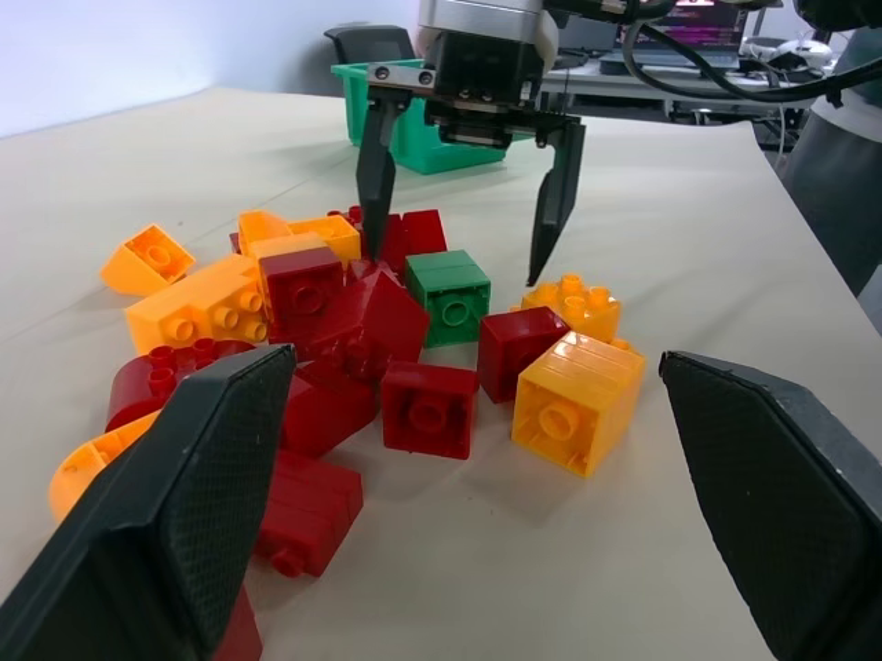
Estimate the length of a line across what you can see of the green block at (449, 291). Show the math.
True size ≈ 4.1 cm
Edge pixels: (444, 252), (457, 343)
Size in the image = sqrt((457 - 444)^2 + (343 - 252)^2) = 92 px
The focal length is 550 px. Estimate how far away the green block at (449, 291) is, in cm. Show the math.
Distance from the camera = focal length * true size / size in the image = 550 * 4.1 / 92 = 24.5 cm
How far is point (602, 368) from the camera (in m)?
0.178
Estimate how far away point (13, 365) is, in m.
0.228
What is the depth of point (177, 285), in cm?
21.9
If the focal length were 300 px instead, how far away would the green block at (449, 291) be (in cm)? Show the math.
Distance from the camera = focal length * true size / size in the image = 300 * 4.1 / 92 = 13.4 cm
